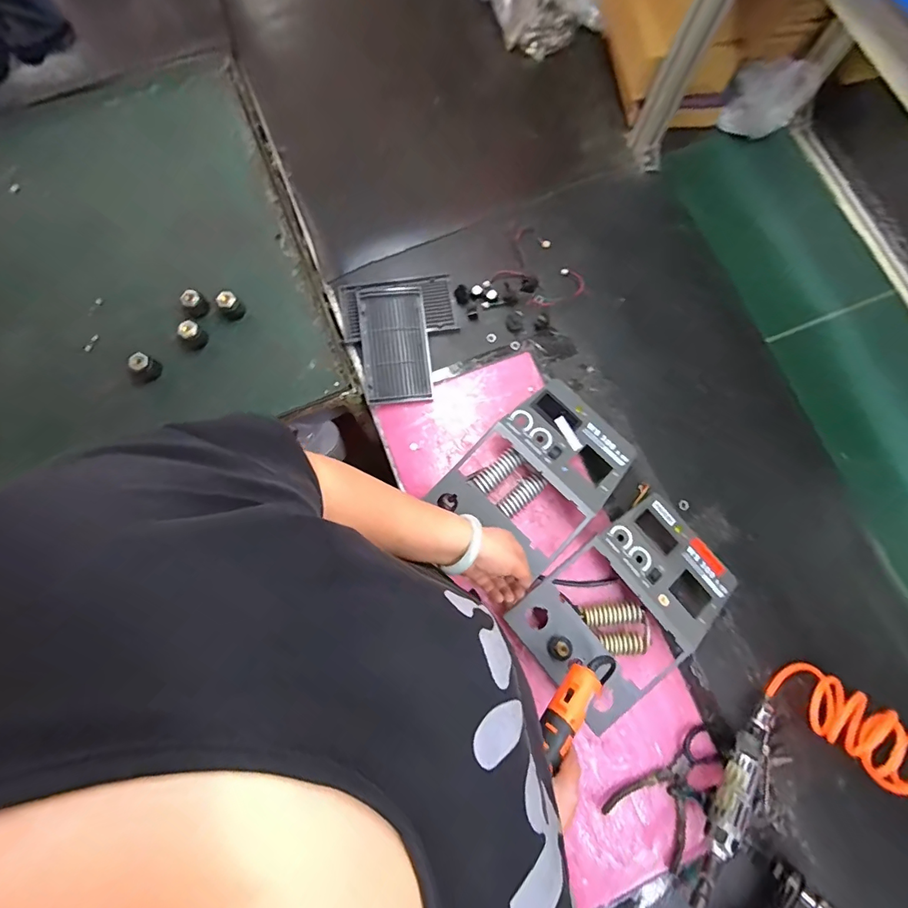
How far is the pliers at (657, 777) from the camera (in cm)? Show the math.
Opposite edges: (704, 723), (675, 875)
Real size across the line of sight ≈ 22.1 cm
Apparent size = √((704 - 675)² + (875 - 723)²) = 155 px
Focal length ≈ 450 px
Depth = focal length × real size / apparent size = 450 × 22.1 / 155 = 64.2 cm
